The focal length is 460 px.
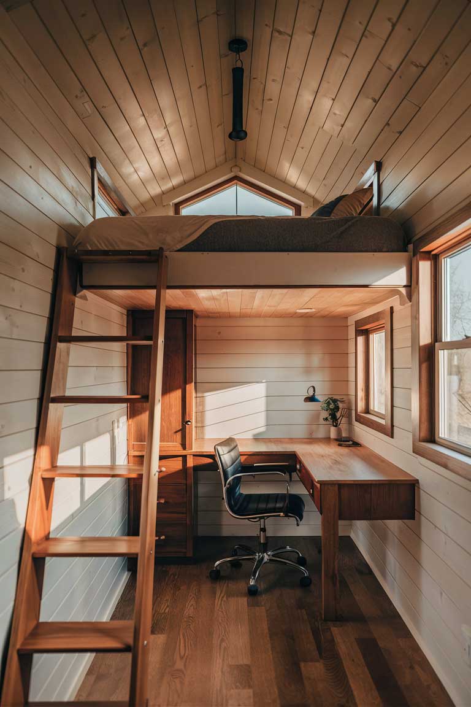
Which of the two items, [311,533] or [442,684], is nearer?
[442,684]

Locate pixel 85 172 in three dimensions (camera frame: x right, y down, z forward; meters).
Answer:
(-0.87, -1.05, 2.64)

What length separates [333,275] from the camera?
247cm

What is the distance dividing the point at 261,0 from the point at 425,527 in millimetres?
2933

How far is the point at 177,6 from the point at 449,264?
1902 millimetres

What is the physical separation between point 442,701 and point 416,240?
2.19 metres

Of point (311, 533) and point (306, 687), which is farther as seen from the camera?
point (311, 533)

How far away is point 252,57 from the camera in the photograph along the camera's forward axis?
290 centimetres

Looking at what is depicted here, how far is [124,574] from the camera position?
3.33 metres

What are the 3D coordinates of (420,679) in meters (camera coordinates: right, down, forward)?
(0.89, 1.57, 2.20)

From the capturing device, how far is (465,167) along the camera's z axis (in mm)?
1916

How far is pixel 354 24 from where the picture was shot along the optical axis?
7.34 ft

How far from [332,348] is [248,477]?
1414 mm

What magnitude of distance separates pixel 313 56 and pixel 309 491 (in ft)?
8.71

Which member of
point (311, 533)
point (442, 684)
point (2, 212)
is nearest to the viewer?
point (2, 212)

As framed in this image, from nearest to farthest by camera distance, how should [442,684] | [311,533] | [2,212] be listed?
[2,212] → [442,684] → [311,533]

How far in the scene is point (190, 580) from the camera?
3.32m

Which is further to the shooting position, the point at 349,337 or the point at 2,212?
the point at 349,337

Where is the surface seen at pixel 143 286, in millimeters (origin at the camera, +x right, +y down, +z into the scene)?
(-494, -359, 2455)

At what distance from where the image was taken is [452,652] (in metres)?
2.06

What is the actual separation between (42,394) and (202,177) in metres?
2.99

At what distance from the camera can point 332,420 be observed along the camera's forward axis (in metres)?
4.05

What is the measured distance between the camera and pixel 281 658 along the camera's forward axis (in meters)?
2.41
